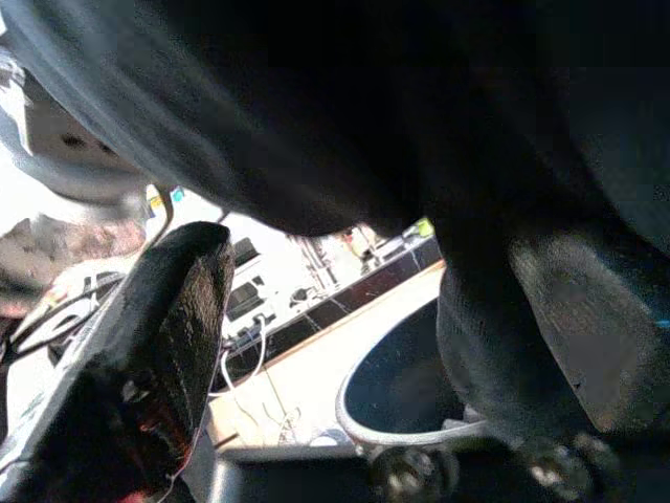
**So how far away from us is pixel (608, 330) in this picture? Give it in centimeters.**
Relative to the camera, pixel (608, 330) sits at a depth of 6.4 centimeters.

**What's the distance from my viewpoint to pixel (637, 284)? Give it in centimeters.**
Pixel (637, 284) appears at a camera distance of 5.9 centimeters.

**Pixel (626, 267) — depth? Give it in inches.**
The distance from the camera to pixel (626, 267) is 2.4 inches.

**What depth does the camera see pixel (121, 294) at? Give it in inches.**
The camera sees pixel (121, 294) at a depth of 2.5 inches.

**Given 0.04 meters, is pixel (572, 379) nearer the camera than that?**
No

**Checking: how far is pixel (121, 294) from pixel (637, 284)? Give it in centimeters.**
Straight-line distance, pixel (121, 294) to pixel (637, 284): 7.5 centimeters.

